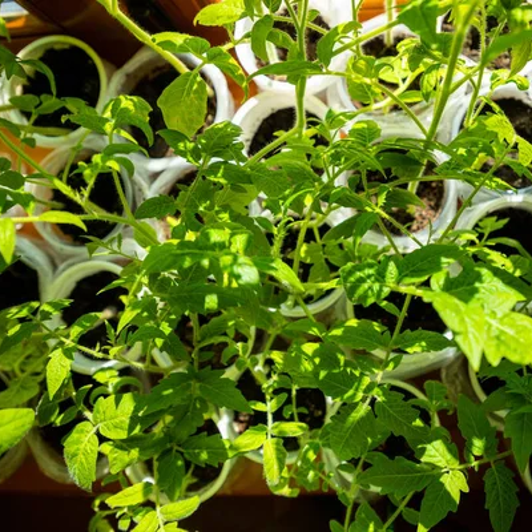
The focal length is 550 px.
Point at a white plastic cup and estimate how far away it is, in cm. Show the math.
Location: (152, 64)
Edges: (109, 88), (234, 103)
Apparent size = √((234 - 109)² + (103 - 88)²) = 126 px
Real size ≈ 7.5 cm
Distance = focal length × real size / apparent size = 550 × 7.5 / 126 = 32.7 cm
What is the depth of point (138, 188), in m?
0.322
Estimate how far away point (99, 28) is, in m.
0.323
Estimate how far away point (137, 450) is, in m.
0.207
